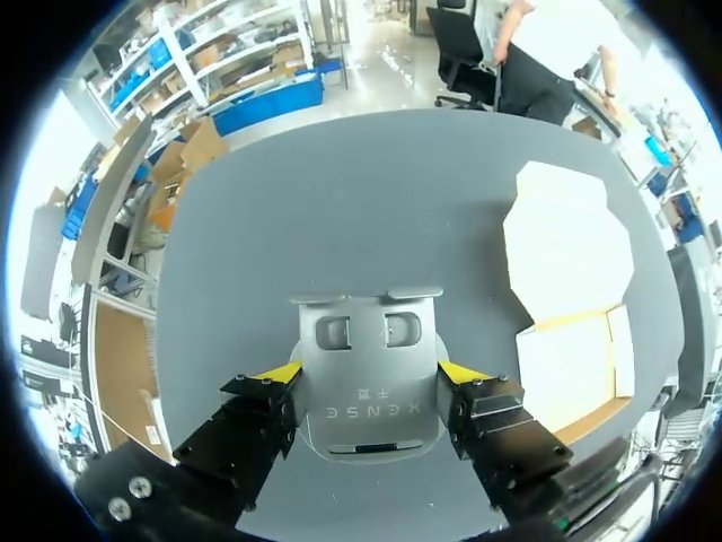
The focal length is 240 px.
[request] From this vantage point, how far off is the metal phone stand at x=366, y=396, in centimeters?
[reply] 9.7 cm
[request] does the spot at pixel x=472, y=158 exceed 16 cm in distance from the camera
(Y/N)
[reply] Y
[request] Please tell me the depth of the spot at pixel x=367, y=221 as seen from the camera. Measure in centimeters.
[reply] 29.4 cm
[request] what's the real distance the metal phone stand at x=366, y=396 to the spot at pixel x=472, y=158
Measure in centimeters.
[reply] 37.9 cm
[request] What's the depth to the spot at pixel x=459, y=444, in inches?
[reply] 2.7 in
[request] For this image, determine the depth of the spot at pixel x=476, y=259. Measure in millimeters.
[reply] 269 mm
